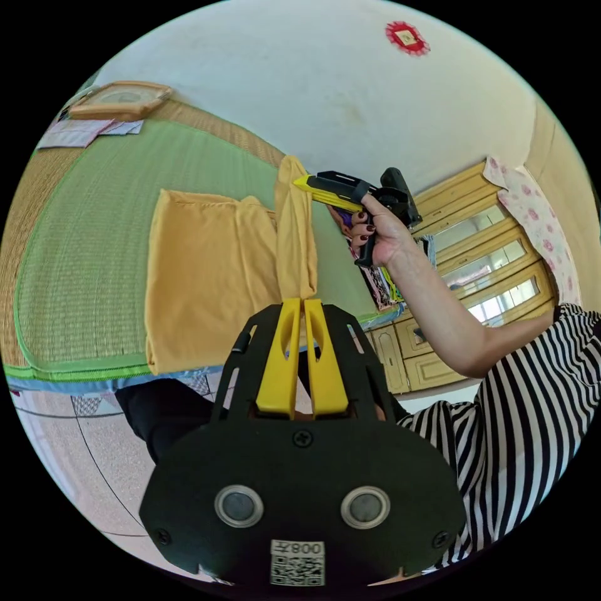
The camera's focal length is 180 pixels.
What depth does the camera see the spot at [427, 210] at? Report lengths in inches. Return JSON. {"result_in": 64.1}
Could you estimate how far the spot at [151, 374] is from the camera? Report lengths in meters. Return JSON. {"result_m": 0.220}
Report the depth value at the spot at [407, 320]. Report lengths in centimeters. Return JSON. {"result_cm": 201.6}
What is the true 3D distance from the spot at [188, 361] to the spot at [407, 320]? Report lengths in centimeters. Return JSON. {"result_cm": 233.9}
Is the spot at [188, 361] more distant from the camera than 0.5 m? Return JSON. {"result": false}
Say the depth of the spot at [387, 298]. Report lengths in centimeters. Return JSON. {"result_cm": 112.4}
